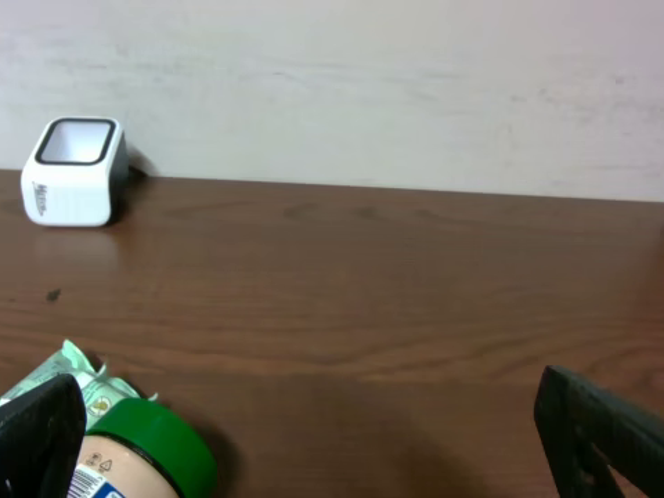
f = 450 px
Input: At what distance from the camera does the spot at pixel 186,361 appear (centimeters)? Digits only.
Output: 32.2
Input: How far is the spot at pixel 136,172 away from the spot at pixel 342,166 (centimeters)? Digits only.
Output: 28.4
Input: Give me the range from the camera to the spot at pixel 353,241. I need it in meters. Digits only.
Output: 0.497
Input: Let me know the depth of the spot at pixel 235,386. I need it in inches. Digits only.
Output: 12.1
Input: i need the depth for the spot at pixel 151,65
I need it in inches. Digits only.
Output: 20.9
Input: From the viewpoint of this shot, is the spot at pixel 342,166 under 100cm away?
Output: yes
